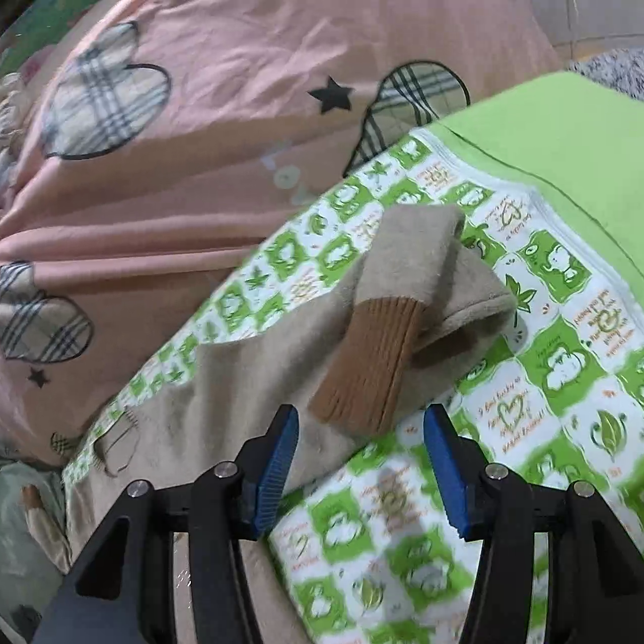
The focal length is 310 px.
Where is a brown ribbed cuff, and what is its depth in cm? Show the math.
Position in the image: (356, 396)
Opposite edges: (345, 431), (384, 297)
Size in pixels = sqrt((384 - 345)^2 + (431 - 297)^2) = 140 px
True size: about 7.6 cm
Depth = focal length * true size / size in pixels = 310 * 7.6 / 140 = 16.8 cm
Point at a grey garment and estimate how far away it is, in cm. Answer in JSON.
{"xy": [193, 426], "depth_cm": 25.4}
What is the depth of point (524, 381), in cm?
17.7
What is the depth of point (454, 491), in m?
0.08
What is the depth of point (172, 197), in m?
0.30
